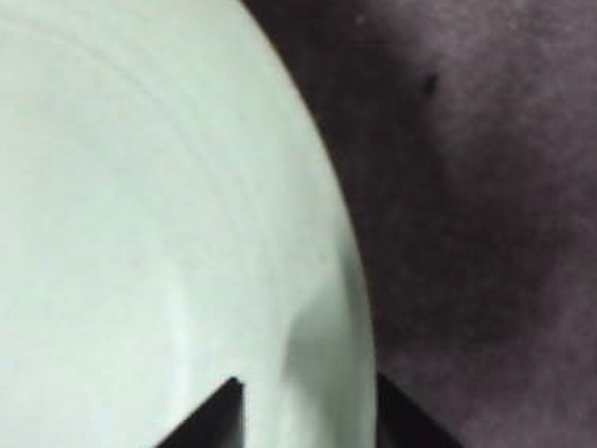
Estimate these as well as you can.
Depth of pixel (188, 393) from the viewer? Use mm. Format: JSON

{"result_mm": 136}

How far is pixel (328, 365) from me, looking through this camera? Use mm. Format: JSON

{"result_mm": 115}

Checking: how far is pixel (508, 69) from my camera right now? Use mm. Format: JSON

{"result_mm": 122}

i need the depth for pixel (384, 28)
Use mm. Format: JSON

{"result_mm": 128}

Please determine how far apart pixel (508, 69) and pixel (384, 28) are. Use mm. Format: JSON

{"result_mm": 23}

